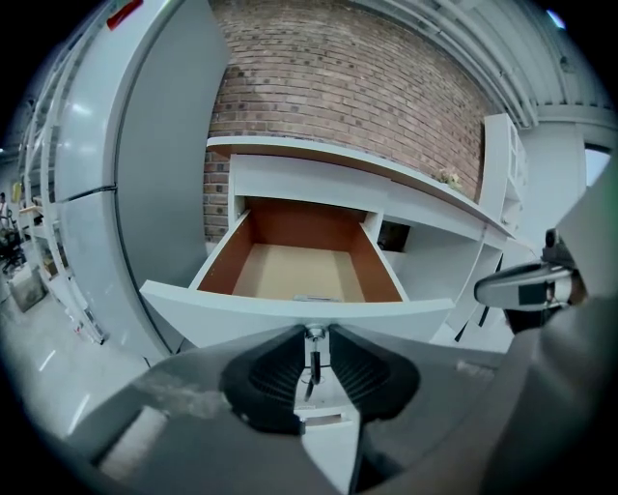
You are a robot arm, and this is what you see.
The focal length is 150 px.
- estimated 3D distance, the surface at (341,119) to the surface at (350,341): 970 millimetres
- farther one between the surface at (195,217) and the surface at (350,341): the surface at (195,217)
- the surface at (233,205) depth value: 259 millimetres
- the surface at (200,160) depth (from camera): 540 millimetres
